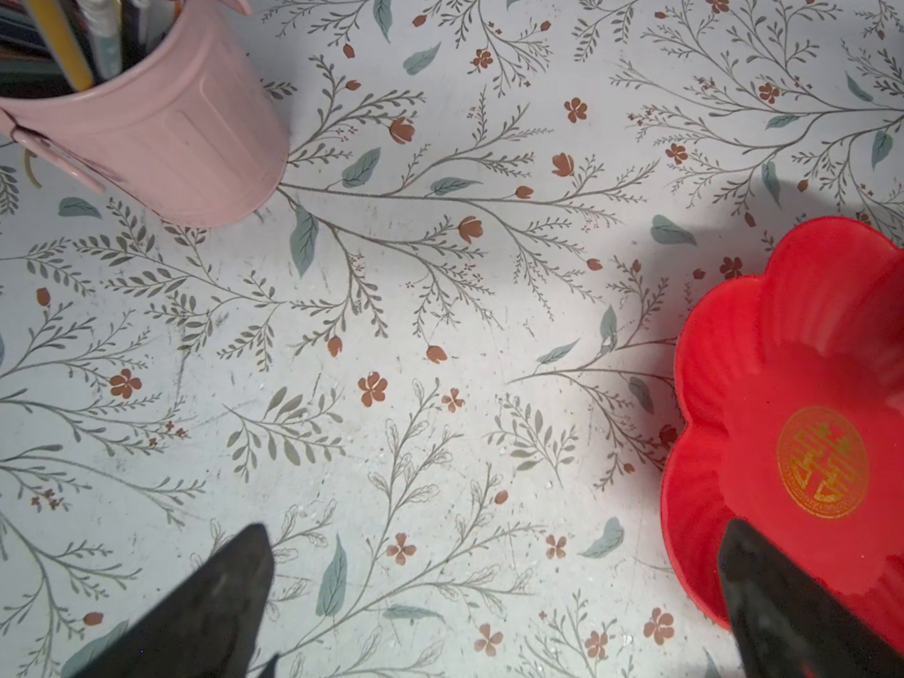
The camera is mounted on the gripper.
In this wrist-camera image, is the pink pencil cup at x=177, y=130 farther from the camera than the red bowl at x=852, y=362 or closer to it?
closer

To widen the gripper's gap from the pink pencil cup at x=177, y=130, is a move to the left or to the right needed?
right

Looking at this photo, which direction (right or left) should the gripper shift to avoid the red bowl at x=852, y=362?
left

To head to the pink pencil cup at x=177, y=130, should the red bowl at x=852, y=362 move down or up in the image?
up

